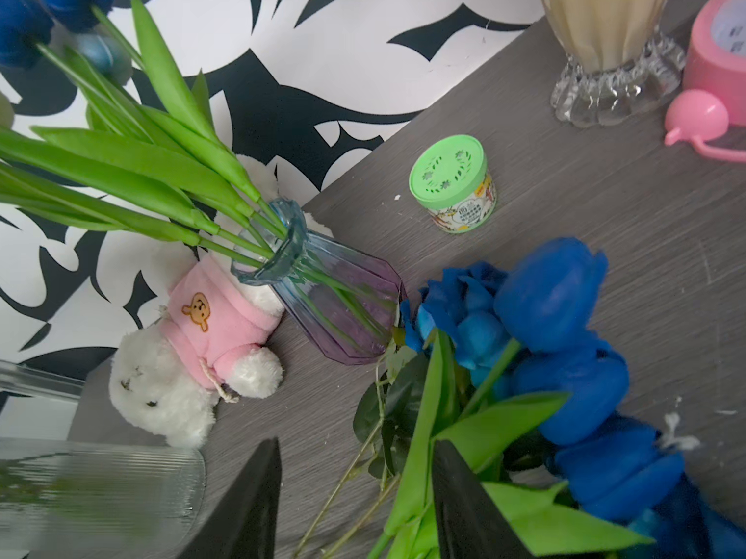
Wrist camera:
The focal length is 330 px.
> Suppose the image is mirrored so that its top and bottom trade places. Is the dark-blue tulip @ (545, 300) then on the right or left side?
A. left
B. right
B.
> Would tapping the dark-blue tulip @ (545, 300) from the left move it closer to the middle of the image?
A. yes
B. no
B.
